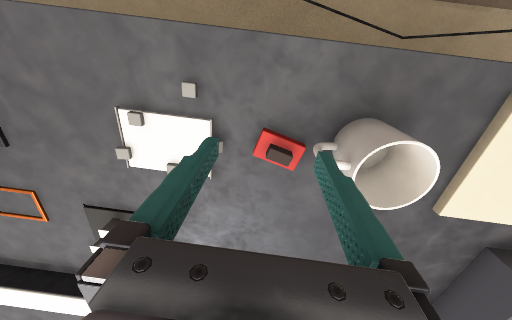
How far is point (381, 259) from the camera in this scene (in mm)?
75

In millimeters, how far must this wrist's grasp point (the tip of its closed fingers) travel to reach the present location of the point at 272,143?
130

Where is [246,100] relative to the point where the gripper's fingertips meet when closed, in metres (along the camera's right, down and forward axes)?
(-0.023, -0.080, 0.120)

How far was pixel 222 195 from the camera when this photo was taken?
1.213 feet

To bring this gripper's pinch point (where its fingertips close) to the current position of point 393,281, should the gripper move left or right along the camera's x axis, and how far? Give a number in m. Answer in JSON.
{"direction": "right", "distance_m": 0.030}

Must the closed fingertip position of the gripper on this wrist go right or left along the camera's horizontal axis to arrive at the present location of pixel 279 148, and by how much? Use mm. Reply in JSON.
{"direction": "right", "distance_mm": 25}

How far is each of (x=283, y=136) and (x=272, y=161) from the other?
0.04 meters

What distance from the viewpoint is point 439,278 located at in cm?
43.4

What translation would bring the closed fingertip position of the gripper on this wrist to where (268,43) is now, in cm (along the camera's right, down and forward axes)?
(0.7, -14.2, 8.5)

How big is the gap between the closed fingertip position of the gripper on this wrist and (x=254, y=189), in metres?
0.20

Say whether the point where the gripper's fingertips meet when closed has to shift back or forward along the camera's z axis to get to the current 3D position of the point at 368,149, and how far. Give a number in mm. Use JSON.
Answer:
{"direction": "forward", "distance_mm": 48}

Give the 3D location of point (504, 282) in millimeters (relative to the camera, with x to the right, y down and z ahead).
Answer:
(432, 213, 348)

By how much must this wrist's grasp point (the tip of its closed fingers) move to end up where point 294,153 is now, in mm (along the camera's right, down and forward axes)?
(49, -4, 133)

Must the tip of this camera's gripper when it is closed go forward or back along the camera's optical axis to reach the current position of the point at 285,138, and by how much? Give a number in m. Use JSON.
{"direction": "forward", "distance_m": 0.127}

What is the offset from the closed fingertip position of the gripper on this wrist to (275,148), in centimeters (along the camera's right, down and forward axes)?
(1.8, -1.1, 11.6)

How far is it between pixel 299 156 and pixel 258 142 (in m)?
0.07

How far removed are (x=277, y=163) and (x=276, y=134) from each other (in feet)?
0.15

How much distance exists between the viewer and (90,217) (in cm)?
40.9

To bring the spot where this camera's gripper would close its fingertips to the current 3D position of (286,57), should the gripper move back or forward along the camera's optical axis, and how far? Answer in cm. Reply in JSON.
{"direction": "forward", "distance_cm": 9.1}

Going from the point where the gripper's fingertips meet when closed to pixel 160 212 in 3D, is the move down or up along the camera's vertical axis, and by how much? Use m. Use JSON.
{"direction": "down", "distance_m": 0.028}
